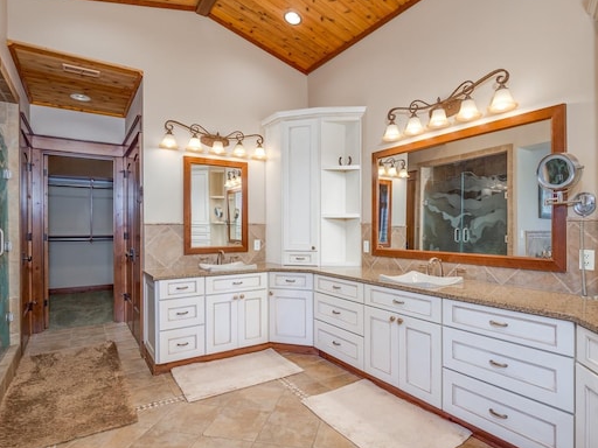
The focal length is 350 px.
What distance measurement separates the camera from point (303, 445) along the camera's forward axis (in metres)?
2.06

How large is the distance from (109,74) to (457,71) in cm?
323

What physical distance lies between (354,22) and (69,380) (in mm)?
4213

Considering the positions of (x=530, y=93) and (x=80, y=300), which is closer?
(x=530, y=93)

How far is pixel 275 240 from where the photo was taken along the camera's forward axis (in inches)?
156

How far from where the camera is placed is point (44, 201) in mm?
4490

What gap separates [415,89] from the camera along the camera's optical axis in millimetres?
3144

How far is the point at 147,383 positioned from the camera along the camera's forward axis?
9.77 feet

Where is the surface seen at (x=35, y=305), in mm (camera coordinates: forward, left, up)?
(4447, 3169, -981)

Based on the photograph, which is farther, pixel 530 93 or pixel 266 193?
pixel 266 193

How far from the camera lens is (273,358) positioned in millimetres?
3366

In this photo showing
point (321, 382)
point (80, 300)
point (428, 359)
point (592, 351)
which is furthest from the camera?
point (80, 300)

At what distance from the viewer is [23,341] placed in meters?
3.76

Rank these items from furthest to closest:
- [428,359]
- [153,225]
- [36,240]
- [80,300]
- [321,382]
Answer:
[80,300] → [36,240] → [153,225] → [321,382] → [428,359]

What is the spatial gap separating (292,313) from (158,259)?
1.43m

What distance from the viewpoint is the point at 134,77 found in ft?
11.8

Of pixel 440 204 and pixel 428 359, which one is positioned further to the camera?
pixel 440 204

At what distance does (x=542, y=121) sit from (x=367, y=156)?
5.47 feet

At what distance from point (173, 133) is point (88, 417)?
252 centimetres

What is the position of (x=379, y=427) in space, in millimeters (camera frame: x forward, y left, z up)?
(2179, -504, -1272)

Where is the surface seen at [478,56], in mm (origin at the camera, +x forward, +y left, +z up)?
(2641, -1382, 1289)

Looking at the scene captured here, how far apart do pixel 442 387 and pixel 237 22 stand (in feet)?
13.2

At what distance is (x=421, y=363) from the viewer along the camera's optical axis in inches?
92.2
